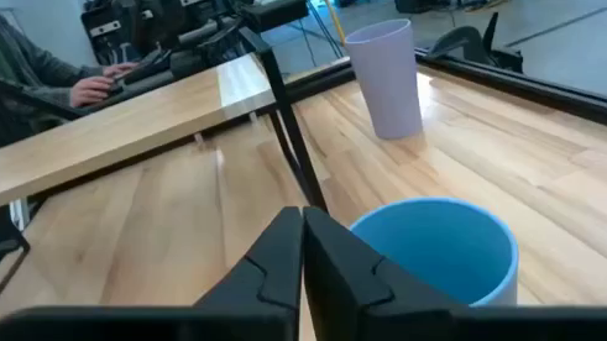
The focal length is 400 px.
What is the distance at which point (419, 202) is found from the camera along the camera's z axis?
0.718ft

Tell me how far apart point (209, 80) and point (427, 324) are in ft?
1.43

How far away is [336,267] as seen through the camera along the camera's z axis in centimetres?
7.4

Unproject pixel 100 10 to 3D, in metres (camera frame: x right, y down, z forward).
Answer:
(-0.279, -0.220, 0.516)

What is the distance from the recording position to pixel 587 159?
374mm

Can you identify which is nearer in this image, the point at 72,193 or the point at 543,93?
the point at 543,93

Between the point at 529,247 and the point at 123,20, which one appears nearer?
the point at 529,247

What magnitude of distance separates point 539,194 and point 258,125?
0.46m

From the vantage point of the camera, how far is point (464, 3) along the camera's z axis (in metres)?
3.70

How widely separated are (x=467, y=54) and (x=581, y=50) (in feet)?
6.93

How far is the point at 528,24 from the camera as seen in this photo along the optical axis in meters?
2.84

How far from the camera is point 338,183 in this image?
1.504ft

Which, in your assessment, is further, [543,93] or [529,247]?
[543,93]

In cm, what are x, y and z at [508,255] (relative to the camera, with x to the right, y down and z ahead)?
(8.5, 3.5, 17.6)

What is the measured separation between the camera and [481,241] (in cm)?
20.4

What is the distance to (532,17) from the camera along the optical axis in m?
2.95

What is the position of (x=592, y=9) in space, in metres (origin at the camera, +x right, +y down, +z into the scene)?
(1.879, -1.057, 2.726)

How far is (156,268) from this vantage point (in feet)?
1.36

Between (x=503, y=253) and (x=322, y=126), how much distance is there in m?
0.45

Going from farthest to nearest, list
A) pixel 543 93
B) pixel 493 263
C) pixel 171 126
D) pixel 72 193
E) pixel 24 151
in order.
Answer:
pixel 72 193 > pixel 543 93 > pixel 24 151 > pixel 171 126 > pixel 493 263

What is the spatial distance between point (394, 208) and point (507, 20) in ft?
11.13

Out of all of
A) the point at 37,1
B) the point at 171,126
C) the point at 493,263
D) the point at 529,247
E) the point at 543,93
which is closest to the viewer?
the point at 493,263

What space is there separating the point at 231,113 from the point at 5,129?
0.50 metres
